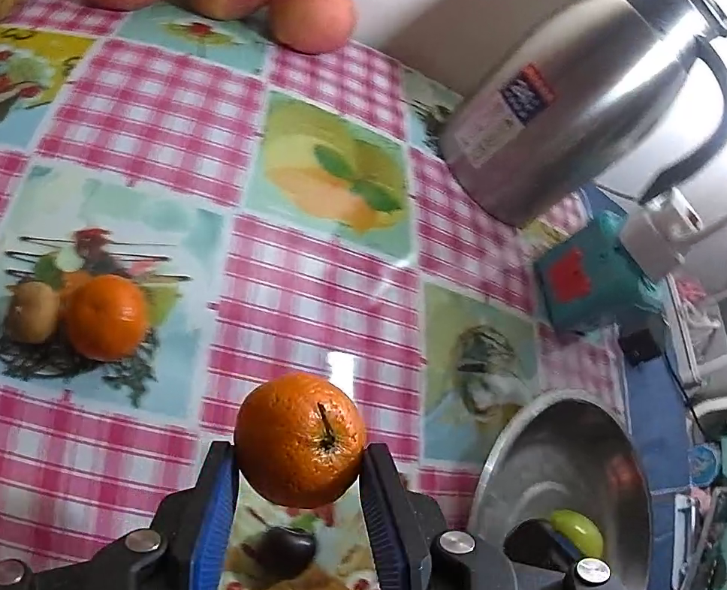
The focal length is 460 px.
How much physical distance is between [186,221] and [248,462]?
0.537 feet

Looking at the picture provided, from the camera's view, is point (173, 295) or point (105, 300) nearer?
point (105, 300)

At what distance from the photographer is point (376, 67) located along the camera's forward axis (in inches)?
15.61

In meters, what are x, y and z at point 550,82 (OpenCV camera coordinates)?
(0.141, -0.155, 0.292)

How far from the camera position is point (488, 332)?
31.7cm

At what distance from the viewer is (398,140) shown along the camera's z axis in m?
0.359

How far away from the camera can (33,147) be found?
0.197m

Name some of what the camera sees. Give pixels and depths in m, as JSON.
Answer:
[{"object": "mandarin", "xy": [301, 450], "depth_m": 0.102}, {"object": "kiwi", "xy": [32, 313], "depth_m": 0.152}, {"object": "checked tablecloth", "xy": [136, 120], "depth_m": 0.237}]

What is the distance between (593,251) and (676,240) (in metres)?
0.071

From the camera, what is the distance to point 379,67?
0.400 m

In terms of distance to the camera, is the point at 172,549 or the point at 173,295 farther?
the point at 173,295

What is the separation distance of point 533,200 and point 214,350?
292 millimetres

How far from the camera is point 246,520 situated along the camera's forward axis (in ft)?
0.604

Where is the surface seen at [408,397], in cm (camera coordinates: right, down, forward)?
(2.7, 5.8, 25.8)

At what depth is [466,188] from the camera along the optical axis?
0.377 metres

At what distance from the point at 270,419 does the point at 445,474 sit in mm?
179

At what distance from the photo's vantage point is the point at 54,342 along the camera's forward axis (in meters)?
0.170

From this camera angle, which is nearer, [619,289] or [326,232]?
[326,232]
